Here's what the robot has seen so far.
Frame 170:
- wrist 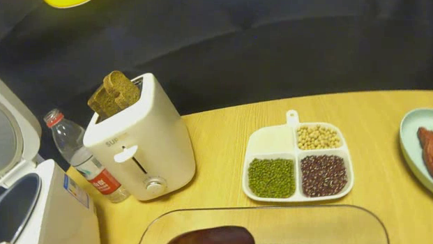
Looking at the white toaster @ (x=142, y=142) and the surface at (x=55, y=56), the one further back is the surface at (x=55, y=56).
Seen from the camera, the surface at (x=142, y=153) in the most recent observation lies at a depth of 28.8cm.
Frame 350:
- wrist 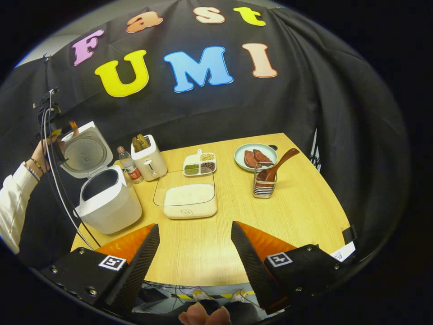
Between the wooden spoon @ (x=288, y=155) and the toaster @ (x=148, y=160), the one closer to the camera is the wooden spoon.
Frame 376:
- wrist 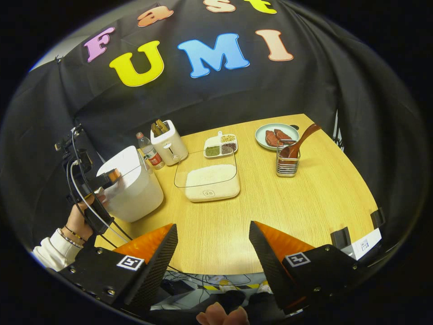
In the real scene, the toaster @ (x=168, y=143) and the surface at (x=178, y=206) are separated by 29.7cm, point to point.
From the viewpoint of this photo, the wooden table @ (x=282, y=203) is 38.9cm away.
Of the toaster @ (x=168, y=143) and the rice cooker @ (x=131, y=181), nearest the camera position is the rice cooker.
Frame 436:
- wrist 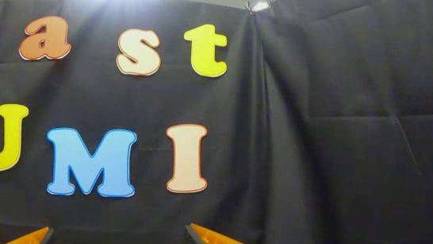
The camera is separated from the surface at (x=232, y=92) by 109.8cm.
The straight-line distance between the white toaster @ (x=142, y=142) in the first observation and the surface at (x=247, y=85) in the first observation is 35.4cm.
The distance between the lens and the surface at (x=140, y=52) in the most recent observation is 98.3cm.
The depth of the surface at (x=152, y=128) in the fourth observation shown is 95.7cm.
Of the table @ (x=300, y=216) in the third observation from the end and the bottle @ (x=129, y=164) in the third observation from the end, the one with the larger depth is the bottle.
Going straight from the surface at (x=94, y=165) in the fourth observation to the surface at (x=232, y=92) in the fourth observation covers 65.9cm.
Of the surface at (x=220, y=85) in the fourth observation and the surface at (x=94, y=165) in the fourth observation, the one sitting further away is the surface at (x=220, y=85) in the fourth observation.
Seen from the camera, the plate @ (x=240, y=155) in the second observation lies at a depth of 69.8cm.
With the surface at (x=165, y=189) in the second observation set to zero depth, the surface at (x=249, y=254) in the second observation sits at -45.5cm.
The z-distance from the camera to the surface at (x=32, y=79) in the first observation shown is 52.7cm.
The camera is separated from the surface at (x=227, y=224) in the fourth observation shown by 99.0cm.
